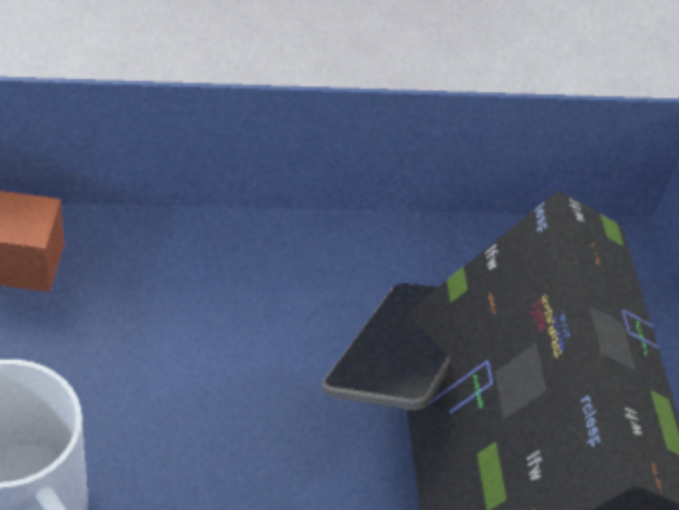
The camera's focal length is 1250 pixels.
> Is the block at (22,241) nearer the camera than the box at (545,418), or is it the reverse? Reply in plain English.
The box, it seems.
> Is it the phone at (391,357) or the spot at pixel (587,476) that's farther from the camera? Reply in plain English.
The phone at (391,357), by depth.
> Give an estimate of the distance between the spot at pixel (227,170) and the block at (22,241). Reply in plain English.
Just about 163 mm.
> Say the depth of the mug at (2,445). Reply in plain English.
Depth: 778 mm.
> For this image, determine the depth of the spot at pixel (562,45). Reply in plain English.
Roughly 2123 mm.
> How far is the box at (545,418) away from the mug at (2,445)? Reply in plain English.
Around 340 mm.
